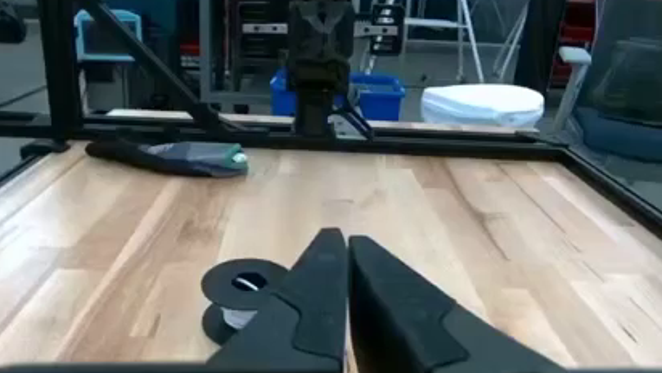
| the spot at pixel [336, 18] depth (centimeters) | 55.3 |
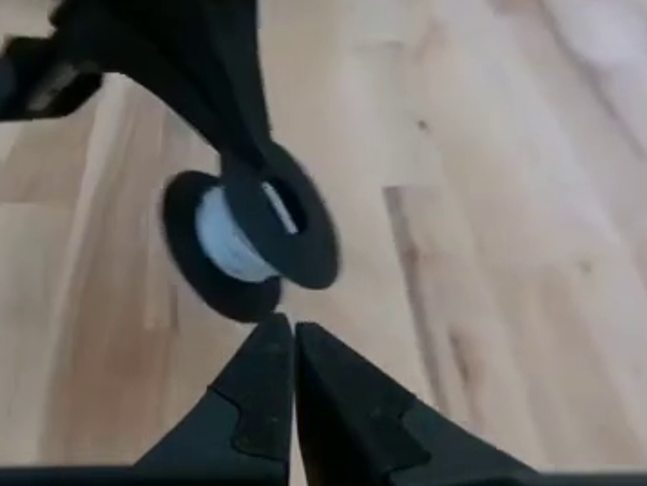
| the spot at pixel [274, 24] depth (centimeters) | 46.1 |
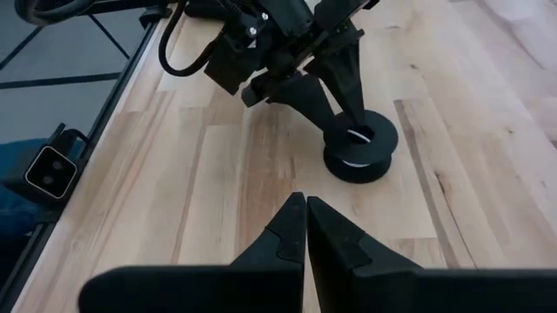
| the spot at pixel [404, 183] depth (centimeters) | 26.4 |
